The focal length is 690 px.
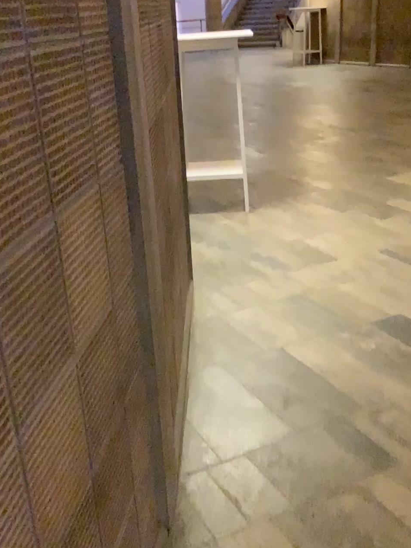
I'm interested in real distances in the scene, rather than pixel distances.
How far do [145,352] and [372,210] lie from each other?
3313mm

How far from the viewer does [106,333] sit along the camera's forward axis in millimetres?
1418

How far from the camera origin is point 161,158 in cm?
287

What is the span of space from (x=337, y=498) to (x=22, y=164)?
146 centimetres

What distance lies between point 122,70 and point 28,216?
57 cm

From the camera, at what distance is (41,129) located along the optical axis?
3.50ft

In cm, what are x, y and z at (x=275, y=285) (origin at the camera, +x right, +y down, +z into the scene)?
(37, 6, 361)

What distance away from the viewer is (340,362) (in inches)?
110

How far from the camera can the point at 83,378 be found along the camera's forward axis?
1.26 m

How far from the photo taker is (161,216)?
9.12 ft

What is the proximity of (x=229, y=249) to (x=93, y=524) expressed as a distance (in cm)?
298

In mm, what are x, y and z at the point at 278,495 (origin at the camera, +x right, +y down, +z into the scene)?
(220, 668, 2040)

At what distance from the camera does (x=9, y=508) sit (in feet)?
3.06

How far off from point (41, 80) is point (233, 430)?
1593 mm

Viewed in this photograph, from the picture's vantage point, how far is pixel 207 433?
2.37m

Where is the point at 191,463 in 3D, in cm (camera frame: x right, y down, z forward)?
(-5, 62, 221)

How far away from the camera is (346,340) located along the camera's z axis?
298 cm
